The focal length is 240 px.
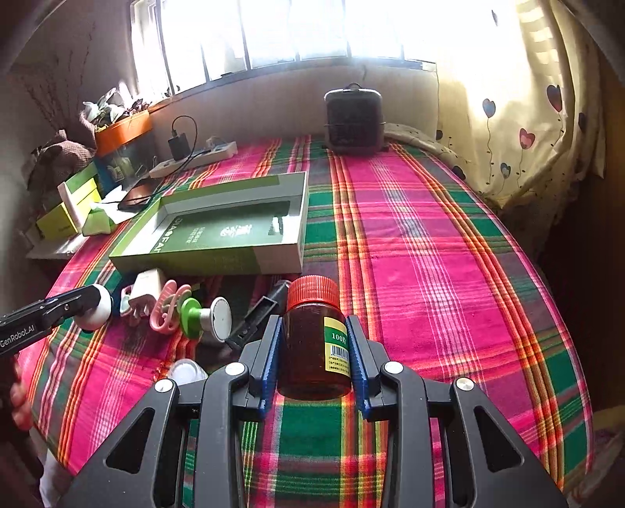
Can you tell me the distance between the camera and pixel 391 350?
0.15 meters

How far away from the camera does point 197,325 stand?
0.16 meters

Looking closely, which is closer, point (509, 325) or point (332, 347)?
point (332, 347)

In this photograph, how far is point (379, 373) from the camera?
0.07 metres

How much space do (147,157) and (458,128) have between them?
0.95 metres

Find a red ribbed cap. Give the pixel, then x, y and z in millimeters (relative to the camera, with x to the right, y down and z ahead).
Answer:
(313, 291), at (1, 13, 110)

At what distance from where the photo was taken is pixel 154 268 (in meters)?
0.22

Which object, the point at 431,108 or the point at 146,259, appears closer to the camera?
the point at 146,259

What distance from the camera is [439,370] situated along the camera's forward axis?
134 mm

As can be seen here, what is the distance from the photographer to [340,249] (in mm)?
235

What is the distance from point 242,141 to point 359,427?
0.72m

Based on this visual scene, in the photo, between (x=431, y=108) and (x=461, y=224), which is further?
(x=431, y=108)

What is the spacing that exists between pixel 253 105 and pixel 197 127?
200 millimetres

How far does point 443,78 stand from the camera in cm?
39.0

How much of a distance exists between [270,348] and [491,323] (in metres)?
0.17

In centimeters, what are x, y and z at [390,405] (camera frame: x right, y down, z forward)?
(2.5, 4.5, 6.3)

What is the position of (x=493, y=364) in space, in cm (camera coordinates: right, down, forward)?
(13.3, 7.5, 12.6)

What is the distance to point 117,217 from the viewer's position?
337mm
